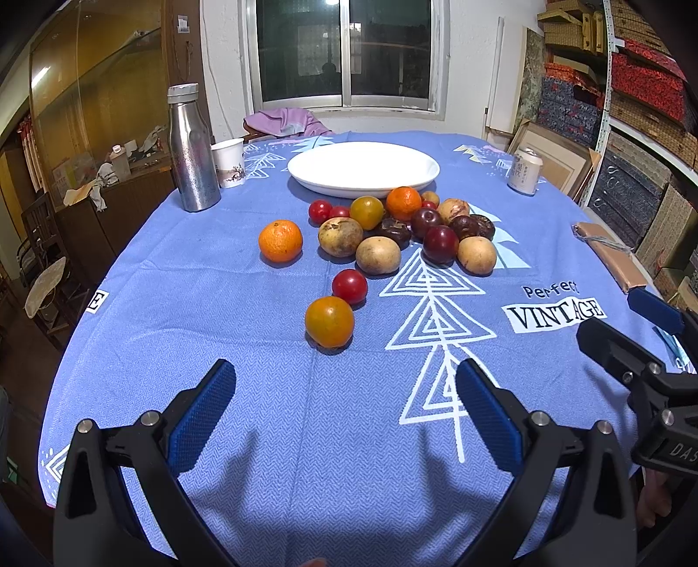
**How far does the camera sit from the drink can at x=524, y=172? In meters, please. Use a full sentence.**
The camera sees the drink can at x=524, y=172 at a depth of 0.401 m.

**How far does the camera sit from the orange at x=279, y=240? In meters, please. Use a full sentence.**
The camera sees the orange at x=279, y=240 at a depth of 0.259 m.

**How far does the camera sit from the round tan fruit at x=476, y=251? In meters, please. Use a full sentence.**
The camera sees the round tan fruit at x=476, y=251 at a depth of 0.251 m.

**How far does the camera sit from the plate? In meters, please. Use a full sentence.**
The camera sees the plate at a depth of 0.456 m.

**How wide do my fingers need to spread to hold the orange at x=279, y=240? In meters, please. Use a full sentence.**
The breadth of the orange at x=279, y=240 is about 0.046 m.

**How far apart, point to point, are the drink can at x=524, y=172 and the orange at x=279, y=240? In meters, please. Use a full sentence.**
The distance from the drink can at x=524, y=172 to the orange at x=279, y=240 is 0.473 m.

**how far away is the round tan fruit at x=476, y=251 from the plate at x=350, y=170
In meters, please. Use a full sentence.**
The Euclidean distance from the plate at x=350, y=170 to the round tan fruit at x=476, y=251 measures 0.297 m.

